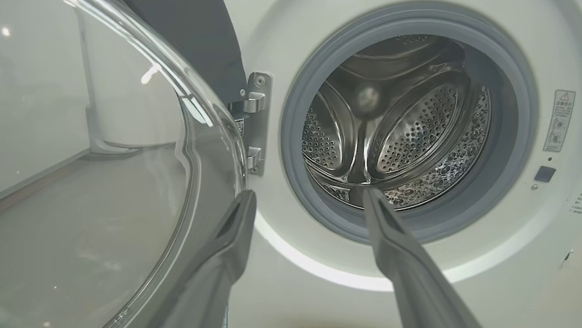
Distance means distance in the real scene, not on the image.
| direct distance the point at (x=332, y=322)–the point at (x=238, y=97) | 35 centimetres |
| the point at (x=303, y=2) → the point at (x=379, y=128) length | 35 centimetres |
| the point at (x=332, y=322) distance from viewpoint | 42 centimetres |
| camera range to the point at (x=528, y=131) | 29 centimetres |
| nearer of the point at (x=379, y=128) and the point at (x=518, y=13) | the point at (x=518, y=13) |
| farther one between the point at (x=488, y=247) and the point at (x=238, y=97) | the point at (x=488, y=247) |
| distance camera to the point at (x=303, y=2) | 24 centimetres |
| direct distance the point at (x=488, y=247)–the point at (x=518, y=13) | 28 centimetres |
